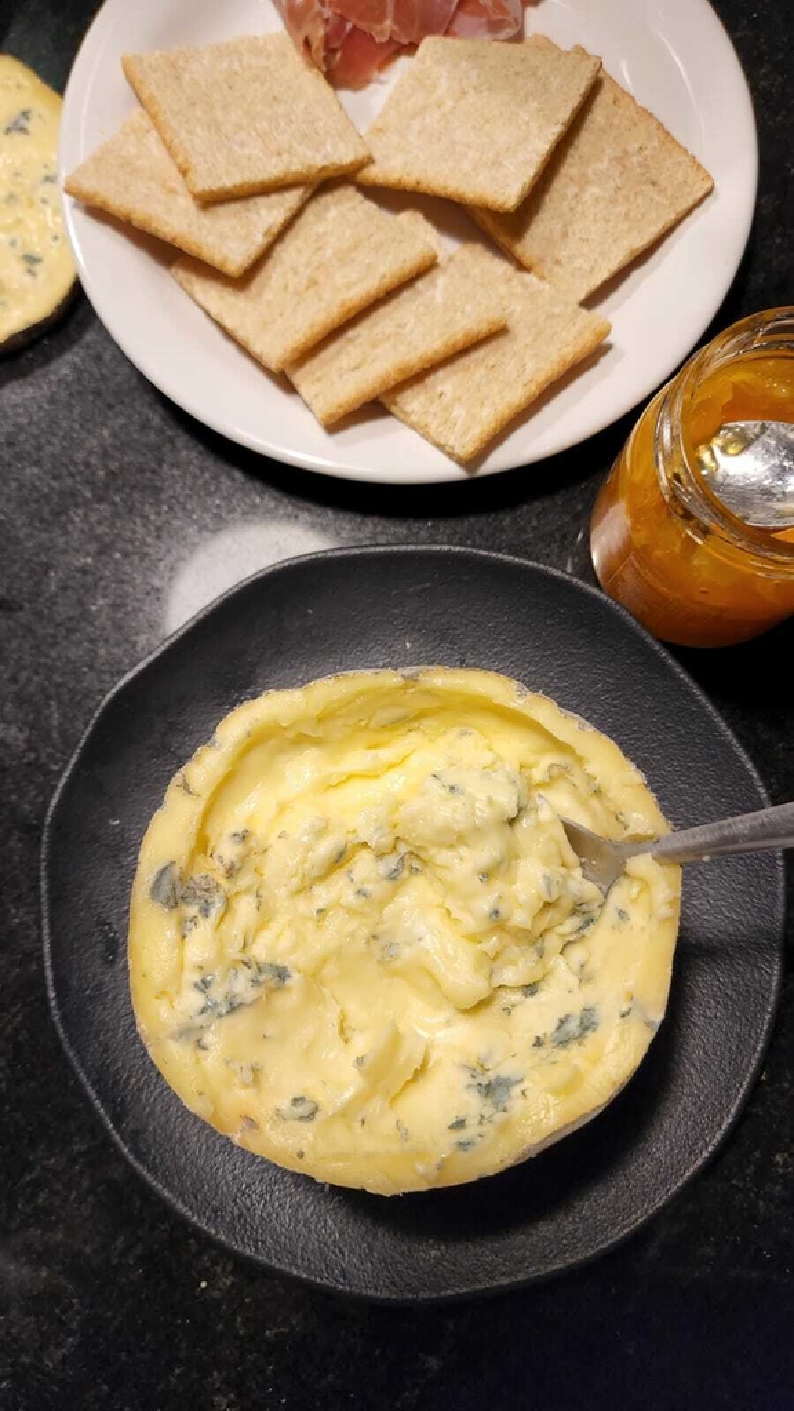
How much farther from the viewer is the seeded cracker near 310,276 than the small plate with cheese near 405,922? I need it in centimeters. 6.3cm
Please determine how far apart the seeded cracker near 310,276 and the small plate with cheese near 405,922 are. I need it in centimeters. 19.4cm
how far point 399,98 from the black plate near 404,633
I need it in centimeters. 16.0cm
What's the distance to the black plate near 404,633 from the camera position? I need it in centimeters. 47.4cm
